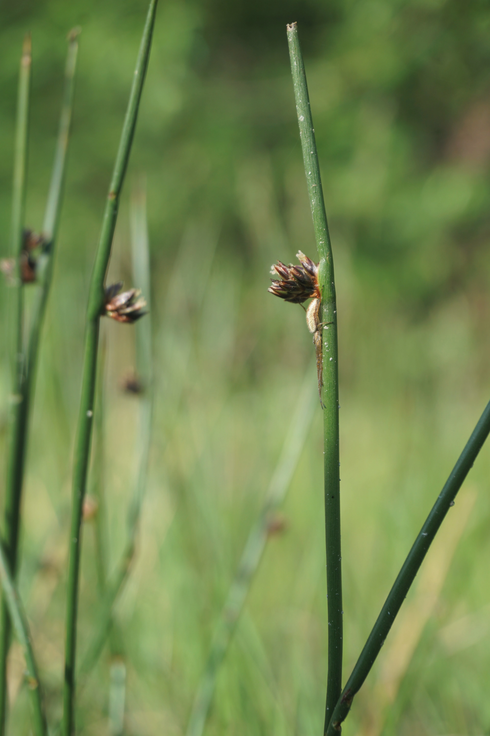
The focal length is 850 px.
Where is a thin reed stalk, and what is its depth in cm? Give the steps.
Location: (93, 366)
Endpoints: (62, 731), (155, 0)
Apparent size = √((155 − 62)² + (731 − 0)²) = 737 px
Physical size ≈ 16.0 cm
Depth = focal length × physical size ÷ apparent size = 850 × 16.0 ÷ 737 = 18.5 cm
